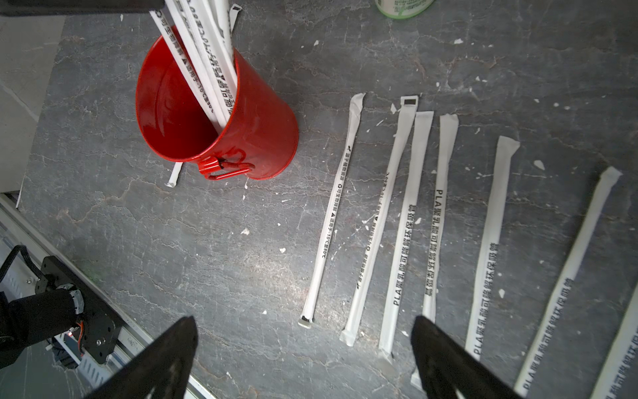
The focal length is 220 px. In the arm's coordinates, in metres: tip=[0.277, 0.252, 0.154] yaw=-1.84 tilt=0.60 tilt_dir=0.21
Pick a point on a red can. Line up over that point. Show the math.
Red can: at (253, 148)
Going straight down, the gripper lands at: (350, 261)
Offset right in the image ≈ -0.068 m
Offset up in the image ≈ 0.094 m
Image right, in the arm's axes = (cos(yaw), sin(yaw)) = (cos(-1.84), sin(-1.84)) = (-0.266, -0.964)
Image up, in the arm's axes = (-sin(yaw), cos(yaw)) = (0.964, -0.266)
Move = offset right · image right + offset up · image up = -0.068 · (-0.266, -0.964) + 0.094 · (0.964, -0.266) = (0.109, 0.041) m
Target = tip + move = (0.277, 0.252) + (0.109, 0.041) = (0.386, 0.293) m
Length of the move = √(0.109² + 0.041²) = 0.116 m
Lined up already (within 0.02 m)? 0.116 ≥ 0.02, so no
